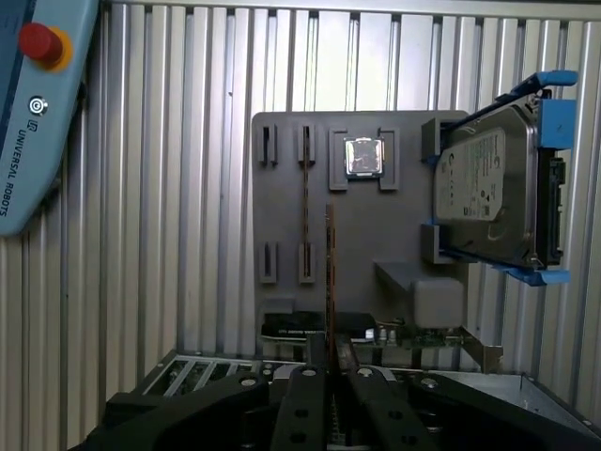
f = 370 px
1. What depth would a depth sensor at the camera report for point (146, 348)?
around 36.8 centimetres
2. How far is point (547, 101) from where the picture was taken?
around 19.3 centimetres
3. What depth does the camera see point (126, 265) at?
around 36.4 centimetres
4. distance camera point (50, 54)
around 30.0 centimetres
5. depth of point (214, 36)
around 35.3 centimetres
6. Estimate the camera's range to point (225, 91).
around 35.4 centimetres
